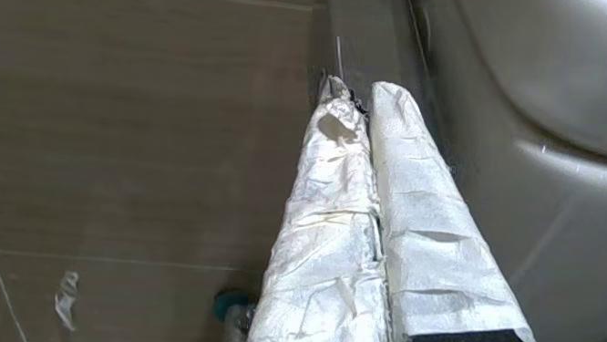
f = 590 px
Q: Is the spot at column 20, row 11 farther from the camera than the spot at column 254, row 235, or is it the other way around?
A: the spot at column 254, row 235
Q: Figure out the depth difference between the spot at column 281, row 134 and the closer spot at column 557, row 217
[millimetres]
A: 326 millimeters
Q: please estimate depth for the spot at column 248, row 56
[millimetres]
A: 400 millimeters
